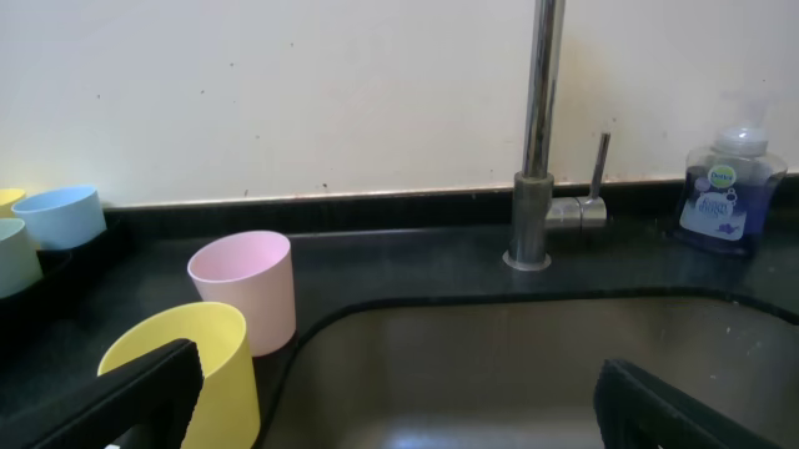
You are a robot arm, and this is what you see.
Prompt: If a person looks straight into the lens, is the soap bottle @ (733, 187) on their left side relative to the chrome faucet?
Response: yes

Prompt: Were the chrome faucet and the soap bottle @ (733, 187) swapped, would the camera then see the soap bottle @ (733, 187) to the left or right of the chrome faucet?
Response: left

